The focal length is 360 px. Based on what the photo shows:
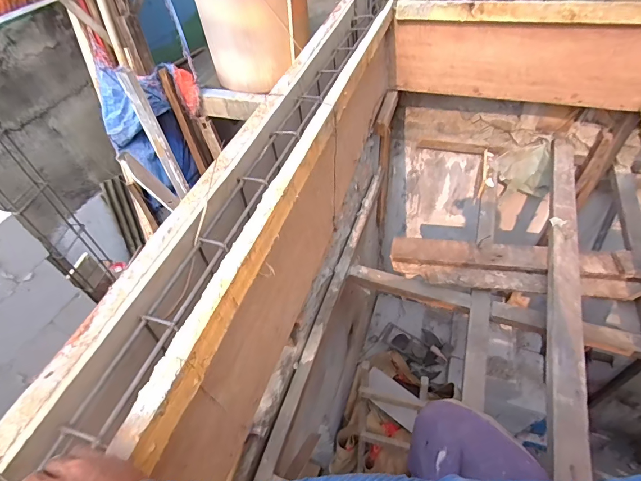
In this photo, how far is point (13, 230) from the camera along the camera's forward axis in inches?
43.47

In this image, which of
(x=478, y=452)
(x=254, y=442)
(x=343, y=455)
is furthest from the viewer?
(x=343, y=455)

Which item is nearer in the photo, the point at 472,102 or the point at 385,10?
the point at 385,10

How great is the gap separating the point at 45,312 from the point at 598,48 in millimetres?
2068

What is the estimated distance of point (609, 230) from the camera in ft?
5.800

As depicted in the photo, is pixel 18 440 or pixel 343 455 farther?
pixel 343 455

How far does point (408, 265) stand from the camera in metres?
1.255

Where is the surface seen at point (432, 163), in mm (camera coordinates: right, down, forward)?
(592, -405, 1909)

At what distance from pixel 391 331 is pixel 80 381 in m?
2.348

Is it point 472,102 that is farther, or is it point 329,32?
point 472,102

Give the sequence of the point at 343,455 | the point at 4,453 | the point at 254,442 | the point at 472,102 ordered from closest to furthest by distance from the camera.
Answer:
the point at 4,453 < the point at 254,442 < the point at 472,102 < the point at 343,455

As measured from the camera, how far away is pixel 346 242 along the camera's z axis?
4.430ft

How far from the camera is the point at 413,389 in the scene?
2.389m

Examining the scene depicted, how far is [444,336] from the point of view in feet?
8.552

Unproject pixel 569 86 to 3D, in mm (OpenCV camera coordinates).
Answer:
(887, -550, 1298)

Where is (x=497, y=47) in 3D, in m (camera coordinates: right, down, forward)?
(0.625, -0.683, 1.282)

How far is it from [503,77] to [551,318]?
895mm

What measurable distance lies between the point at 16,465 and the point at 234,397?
1.001 ft

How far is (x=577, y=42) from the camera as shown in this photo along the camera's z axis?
3.903ft

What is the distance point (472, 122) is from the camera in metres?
1.671

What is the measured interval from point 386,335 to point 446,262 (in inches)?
58.34

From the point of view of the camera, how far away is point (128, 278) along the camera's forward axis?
21.79 inches

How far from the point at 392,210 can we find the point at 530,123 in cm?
84.8
